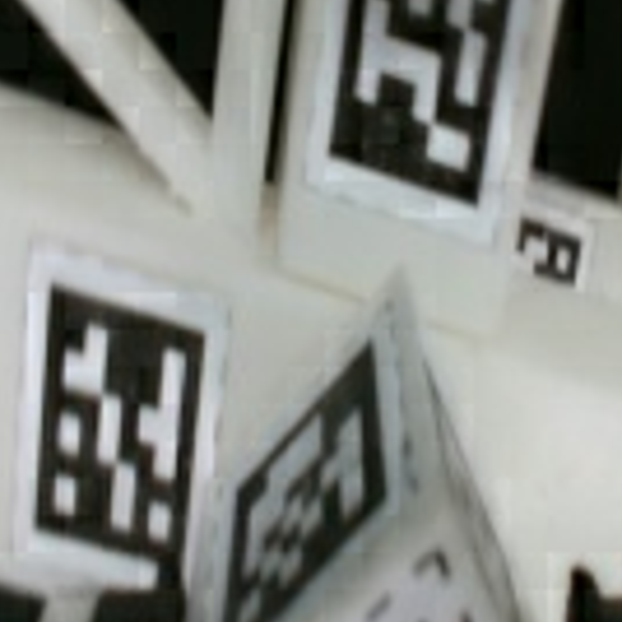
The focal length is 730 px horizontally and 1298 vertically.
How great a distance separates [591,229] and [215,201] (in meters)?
0.105

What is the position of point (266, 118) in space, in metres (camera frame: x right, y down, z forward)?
(-0.006, -0.015, 0.100)

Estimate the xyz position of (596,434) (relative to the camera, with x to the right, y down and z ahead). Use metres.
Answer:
(0.039, 0.009, 0.099)

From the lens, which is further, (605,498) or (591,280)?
(591,280)

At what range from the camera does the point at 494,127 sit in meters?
0.092

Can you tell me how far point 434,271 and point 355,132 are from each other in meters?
0.015

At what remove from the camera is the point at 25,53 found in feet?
0.614

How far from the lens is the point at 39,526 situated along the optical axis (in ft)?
0.331

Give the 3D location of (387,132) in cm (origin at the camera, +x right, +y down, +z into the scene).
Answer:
(1.0, -1.3, 9.2)

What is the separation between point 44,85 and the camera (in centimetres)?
18.9

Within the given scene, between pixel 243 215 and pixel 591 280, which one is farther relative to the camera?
pixel 591 280

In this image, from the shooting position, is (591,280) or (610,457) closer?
(610,457)

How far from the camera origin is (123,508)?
0.101 m

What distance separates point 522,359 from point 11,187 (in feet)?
0.221

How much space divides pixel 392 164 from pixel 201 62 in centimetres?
10.7

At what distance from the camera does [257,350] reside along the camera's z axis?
0.097 meters

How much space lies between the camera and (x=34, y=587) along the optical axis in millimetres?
102

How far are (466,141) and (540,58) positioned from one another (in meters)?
0.011

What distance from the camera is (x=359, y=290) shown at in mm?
96

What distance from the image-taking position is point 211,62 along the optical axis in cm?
19.0

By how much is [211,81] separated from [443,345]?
0.358 feet
